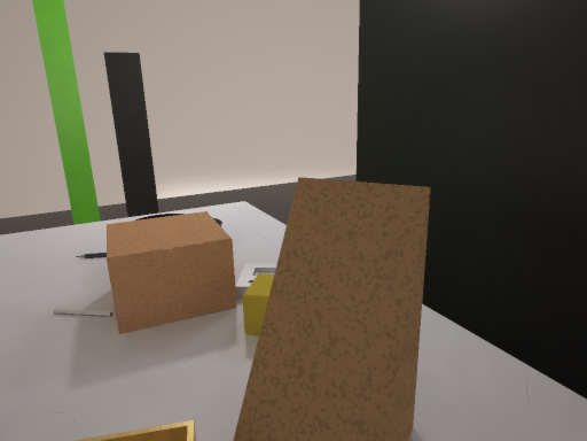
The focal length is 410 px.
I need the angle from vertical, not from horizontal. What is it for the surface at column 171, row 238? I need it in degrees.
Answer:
90 deg
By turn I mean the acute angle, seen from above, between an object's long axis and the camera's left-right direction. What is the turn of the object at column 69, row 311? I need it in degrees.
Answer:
8 deg
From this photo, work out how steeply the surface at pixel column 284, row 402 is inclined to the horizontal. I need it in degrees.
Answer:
58 deg
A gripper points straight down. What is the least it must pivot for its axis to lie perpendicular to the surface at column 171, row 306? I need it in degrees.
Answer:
90 deg
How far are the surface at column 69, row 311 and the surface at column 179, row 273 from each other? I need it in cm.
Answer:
15 cm
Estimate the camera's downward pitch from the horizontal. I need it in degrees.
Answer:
17 deg
